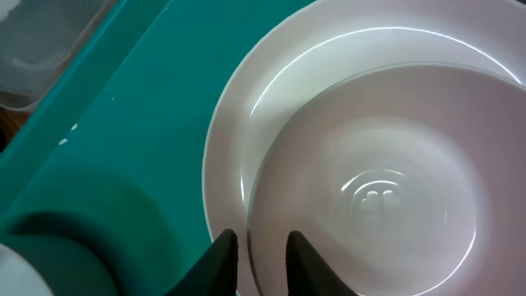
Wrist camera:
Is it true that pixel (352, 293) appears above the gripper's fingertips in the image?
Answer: nope
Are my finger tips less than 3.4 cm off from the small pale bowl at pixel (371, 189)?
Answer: nope
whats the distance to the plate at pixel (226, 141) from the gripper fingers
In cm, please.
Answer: ~6.0 cm
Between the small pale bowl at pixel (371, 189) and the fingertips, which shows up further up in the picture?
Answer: the small pale bowl at pixel (371, 189)
